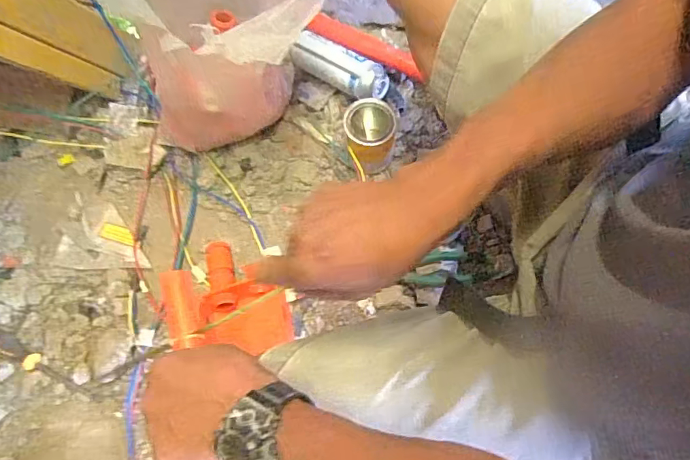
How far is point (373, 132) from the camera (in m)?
0.767
